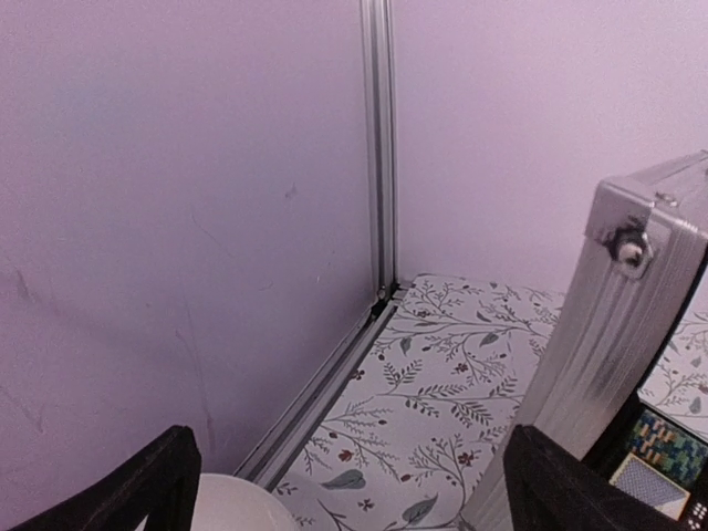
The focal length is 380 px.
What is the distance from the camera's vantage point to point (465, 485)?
0.242 meters

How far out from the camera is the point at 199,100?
8.96 inches

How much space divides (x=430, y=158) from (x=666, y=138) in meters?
0.320

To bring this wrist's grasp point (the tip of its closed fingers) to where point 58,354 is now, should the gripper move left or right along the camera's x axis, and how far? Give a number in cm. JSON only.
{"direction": "left", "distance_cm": 15.9}

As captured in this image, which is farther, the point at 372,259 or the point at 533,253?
the point at 372,259

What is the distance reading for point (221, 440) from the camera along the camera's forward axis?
287mm

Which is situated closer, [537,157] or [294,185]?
[294,185]

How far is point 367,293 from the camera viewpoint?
1.798 feet

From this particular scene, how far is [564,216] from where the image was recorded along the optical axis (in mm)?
437

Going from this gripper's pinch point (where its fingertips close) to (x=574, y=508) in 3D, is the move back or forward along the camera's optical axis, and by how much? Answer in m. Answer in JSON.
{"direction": "back", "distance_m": 0.037}

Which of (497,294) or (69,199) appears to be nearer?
(69,199)

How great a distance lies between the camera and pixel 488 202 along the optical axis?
47.7 centimetres

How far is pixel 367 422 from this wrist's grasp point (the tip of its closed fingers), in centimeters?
23.4

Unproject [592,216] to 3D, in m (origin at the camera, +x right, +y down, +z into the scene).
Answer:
(0.059, -0.011, 0.079)

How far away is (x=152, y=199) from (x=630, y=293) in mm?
237

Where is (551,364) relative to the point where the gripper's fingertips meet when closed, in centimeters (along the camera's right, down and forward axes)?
(5.9, -2.1, 0.5)

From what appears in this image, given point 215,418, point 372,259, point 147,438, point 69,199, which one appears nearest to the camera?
point 69,199

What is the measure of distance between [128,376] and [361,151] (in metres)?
0.376

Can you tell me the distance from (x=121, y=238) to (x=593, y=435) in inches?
9.44

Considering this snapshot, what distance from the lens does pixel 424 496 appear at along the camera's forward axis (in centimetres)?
23.7

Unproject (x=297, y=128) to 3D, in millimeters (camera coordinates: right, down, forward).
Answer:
(-51, -123, 337)

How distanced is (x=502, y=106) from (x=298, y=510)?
0.476m

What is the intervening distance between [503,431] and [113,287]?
1.027 ft

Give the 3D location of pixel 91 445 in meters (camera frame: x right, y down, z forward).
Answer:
(-0.159, 0.113, 0.174)

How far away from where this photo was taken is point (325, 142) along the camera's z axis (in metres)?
0.388

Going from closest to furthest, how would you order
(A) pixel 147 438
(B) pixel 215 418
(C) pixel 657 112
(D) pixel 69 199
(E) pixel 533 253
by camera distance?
(D) pixel 69 199 < (A) pixel 147 438 < (B) pixel 215 418 < (C) pixel 657 112 < (E) pixel 533 253

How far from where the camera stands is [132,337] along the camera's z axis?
20.5cm
